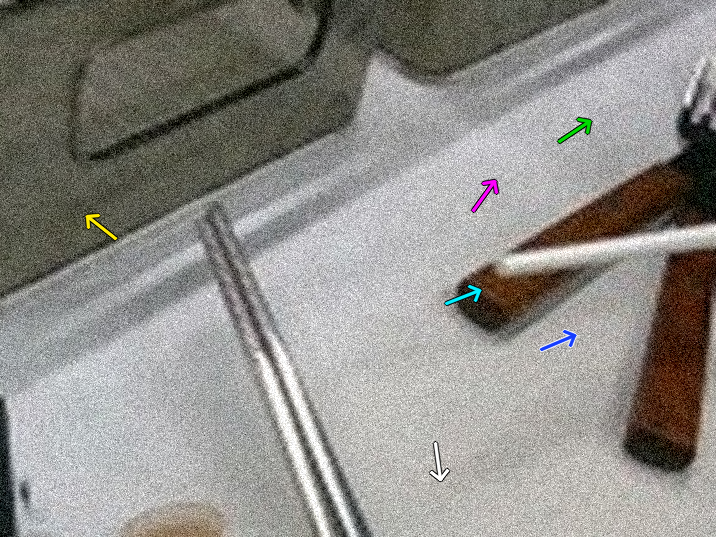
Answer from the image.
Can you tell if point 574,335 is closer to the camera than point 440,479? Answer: No
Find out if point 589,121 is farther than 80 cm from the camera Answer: No
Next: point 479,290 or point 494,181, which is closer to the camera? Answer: Point 479,290
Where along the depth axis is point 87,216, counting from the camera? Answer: Around 26.0 cm
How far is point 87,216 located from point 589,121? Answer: Around 18.3 cm
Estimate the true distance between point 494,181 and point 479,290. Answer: Around 6.4 cm
